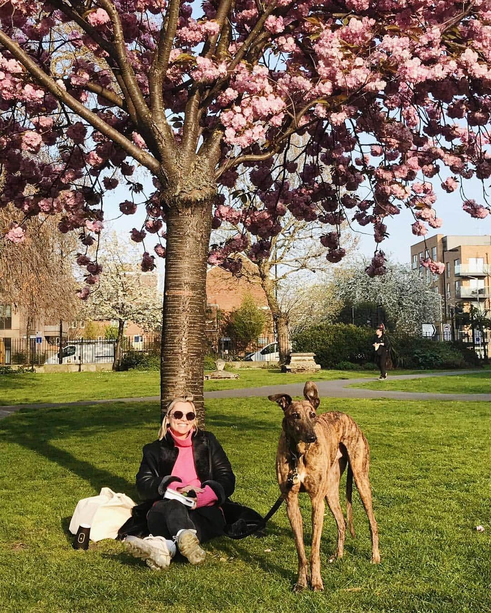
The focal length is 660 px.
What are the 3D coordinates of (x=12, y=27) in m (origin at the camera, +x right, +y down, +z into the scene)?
(-2.33, -2.80, 6.58)

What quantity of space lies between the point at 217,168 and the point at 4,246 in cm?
1337

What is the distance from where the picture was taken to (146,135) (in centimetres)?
654

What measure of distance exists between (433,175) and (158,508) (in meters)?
5.46

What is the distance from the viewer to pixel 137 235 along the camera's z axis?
938 centimetres

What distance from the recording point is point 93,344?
131 feet

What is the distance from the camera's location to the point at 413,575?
4.41 metres

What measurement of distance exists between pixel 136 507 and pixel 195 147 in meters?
3.40

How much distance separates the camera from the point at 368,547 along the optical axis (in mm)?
5039

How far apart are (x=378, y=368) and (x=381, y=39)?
26.7m

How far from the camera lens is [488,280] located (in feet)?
261

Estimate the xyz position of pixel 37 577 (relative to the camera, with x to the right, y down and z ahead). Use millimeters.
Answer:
(-1445, 1880, 4551)

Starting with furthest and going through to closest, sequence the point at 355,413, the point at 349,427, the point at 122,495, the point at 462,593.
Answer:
the point at 355,413
the point at 122,495
the point at 349,427
the point at 462,593

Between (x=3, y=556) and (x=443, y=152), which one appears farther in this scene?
(x=443, y=152)

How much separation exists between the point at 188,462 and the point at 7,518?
2.19 m

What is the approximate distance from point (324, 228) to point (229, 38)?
27874mm

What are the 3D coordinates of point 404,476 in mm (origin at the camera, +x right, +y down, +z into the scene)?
(1888, 2023, 7801)

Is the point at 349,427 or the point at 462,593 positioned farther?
the point at 349,427

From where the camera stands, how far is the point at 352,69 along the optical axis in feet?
19.3

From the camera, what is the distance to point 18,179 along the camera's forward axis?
25.8 ft

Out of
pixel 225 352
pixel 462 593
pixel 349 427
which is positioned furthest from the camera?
pixel 225 352

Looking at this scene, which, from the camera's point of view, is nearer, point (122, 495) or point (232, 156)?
point (122, 495)

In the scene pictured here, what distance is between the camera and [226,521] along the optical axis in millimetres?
5492
